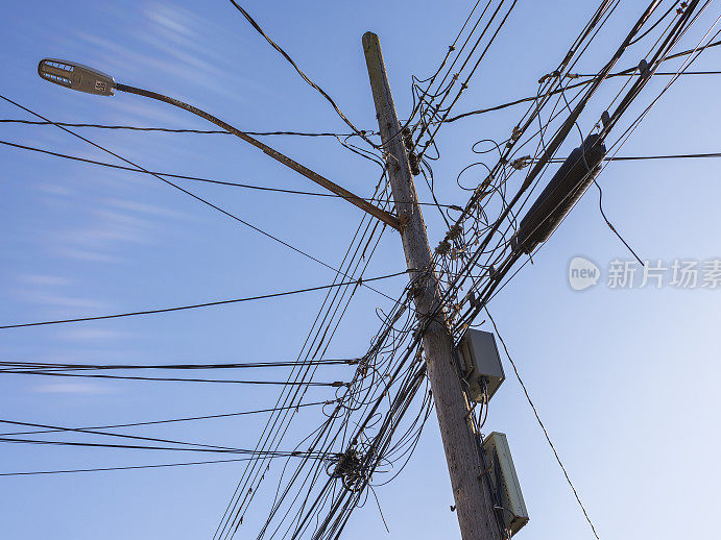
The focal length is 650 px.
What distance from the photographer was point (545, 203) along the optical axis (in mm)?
4236

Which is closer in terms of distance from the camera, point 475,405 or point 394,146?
point 475,405

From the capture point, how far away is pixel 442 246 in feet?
17.0

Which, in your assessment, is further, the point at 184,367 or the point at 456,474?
the point at 184,367

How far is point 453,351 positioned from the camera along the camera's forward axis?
4687mm

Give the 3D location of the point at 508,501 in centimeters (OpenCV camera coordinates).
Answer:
(88, 137, 378)

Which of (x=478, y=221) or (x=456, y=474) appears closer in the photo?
(x=456, y=474)

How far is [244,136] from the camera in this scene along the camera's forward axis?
498cm

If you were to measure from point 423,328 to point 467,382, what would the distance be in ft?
1.84

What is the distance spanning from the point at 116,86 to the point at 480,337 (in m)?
3.13

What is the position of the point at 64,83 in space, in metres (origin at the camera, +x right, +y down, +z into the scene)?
(-1.99, -1.25, 4.42)

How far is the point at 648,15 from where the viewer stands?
139 inches

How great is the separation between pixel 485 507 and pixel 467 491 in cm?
16

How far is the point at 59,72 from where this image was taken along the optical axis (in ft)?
14.4

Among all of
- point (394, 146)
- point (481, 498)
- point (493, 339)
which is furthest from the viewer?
point (394, 146)

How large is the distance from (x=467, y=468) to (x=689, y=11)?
2896 mm

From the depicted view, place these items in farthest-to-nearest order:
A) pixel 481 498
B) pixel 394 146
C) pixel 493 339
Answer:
pixel 394 146
pixel 493 339
pixel 481 498

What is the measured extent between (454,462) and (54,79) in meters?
3.64

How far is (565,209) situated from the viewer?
4181mm

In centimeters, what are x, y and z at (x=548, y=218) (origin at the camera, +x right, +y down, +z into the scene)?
(125, -34, 424)

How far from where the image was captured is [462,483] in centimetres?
397

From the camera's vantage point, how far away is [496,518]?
3.76 m

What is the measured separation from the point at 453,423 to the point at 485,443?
0.26m
